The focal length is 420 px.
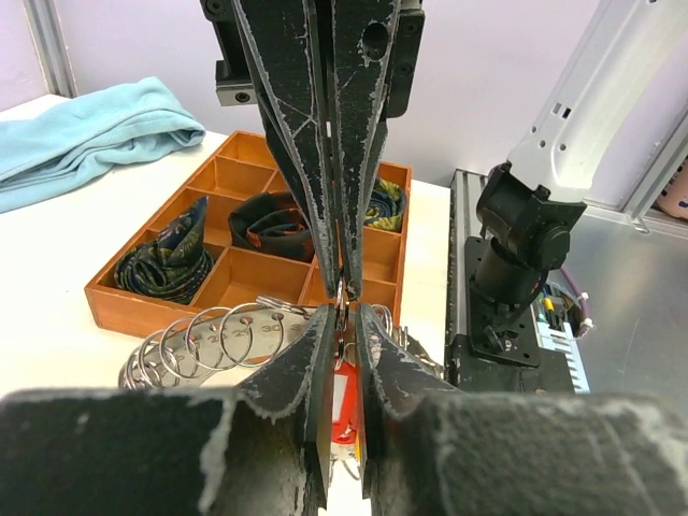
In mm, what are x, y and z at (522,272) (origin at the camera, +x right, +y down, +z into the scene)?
(171, 15, 416)

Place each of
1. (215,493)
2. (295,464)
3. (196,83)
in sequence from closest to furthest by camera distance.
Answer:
1. (215,493)
2. (295,464)
3. (196,83)

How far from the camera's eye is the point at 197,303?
34.8cm

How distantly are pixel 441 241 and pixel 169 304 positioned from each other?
34.8 cm

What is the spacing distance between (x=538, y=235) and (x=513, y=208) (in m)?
0.03

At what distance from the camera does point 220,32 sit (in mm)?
145

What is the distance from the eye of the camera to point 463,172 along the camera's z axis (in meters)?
0.71

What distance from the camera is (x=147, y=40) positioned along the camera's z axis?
2.234ft

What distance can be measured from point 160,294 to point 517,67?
0.57m

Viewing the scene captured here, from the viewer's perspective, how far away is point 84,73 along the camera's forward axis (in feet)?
2.43

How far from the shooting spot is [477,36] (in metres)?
0.59

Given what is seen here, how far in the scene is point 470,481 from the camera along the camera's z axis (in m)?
0.03

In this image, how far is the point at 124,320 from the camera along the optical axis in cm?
35.3

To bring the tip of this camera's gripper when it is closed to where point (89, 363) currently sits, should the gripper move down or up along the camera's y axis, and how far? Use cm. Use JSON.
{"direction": "down", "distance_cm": 6.7}

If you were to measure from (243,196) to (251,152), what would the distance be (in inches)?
3.43

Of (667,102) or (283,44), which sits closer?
(283,44)

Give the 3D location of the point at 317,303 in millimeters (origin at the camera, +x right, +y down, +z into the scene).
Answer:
(-33, 46, 418)

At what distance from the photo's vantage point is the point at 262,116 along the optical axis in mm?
164

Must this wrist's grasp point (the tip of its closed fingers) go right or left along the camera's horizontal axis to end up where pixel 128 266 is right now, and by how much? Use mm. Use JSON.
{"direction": "left", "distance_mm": 187}

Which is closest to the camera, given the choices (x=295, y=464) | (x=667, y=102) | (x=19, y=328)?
(x=295, y=464)

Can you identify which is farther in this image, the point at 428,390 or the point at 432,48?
the point at 432,48

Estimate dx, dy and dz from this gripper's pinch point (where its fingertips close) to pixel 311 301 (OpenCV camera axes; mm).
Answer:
(-36, 24, 260)

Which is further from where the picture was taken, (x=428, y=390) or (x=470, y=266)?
(x=470, y=266)

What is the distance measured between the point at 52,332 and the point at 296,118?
0.35 meters

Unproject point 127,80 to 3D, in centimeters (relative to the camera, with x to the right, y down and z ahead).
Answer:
(-39.3, -31.1, 73.0)

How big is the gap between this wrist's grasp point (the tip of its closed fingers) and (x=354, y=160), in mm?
54

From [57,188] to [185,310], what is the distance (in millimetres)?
297
